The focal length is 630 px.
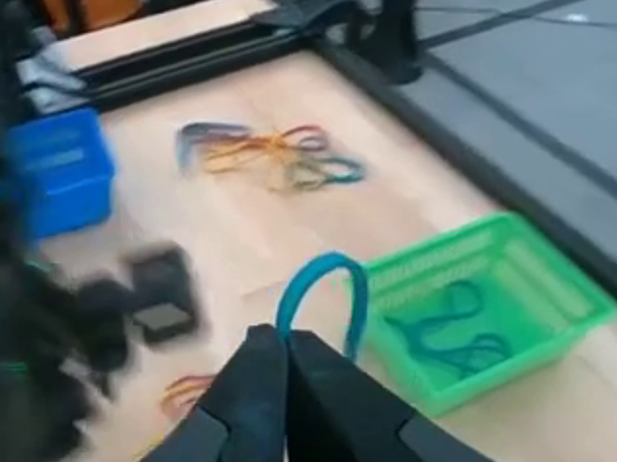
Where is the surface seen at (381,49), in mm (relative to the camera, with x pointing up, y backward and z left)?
(634, -2277, -247)

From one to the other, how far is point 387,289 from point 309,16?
43.6 centimetres

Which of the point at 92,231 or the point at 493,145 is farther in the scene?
the point at 493,145

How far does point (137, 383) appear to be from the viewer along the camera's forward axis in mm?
452

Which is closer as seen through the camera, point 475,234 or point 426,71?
point 475,234

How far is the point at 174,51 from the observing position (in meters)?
0.753

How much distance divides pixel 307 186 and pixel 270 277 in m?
0.120

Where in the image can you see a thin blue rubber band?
(321,295)

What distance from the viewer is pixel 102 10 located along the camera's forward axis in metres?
2.117

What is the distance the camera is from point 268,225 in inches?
22.63

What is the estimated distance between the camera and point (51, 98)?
0.667 metres

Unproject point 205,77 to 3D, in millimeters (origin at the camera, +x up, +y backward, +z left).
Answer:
(181, -741, 122)

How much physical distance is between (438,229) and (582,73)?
6.925 feet

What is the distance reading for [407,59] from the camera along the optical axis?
7.581ft

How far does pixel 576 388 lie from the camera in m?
0.472

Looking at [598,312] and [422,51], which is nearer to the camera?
[598,312]

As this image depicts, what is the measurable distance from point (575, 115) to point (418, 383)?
6.692 ft

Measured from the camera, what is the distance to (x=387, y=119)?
69.6 cm
